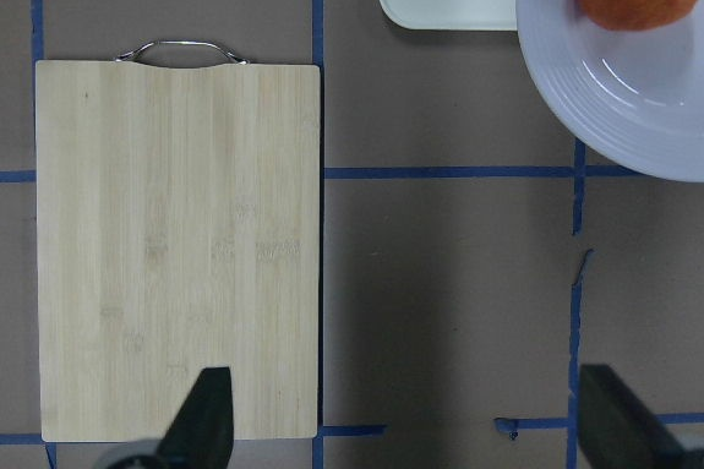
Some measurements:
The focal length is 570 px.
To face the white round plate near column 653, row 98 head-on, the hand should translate 196 mm to the right and 87 mm up.
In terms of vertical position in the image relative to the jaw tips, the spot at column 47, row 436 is further down.
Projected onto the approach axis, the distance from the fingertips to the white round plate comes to 246 mm.
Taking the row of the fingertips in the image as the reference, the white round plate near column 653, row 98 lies above it.
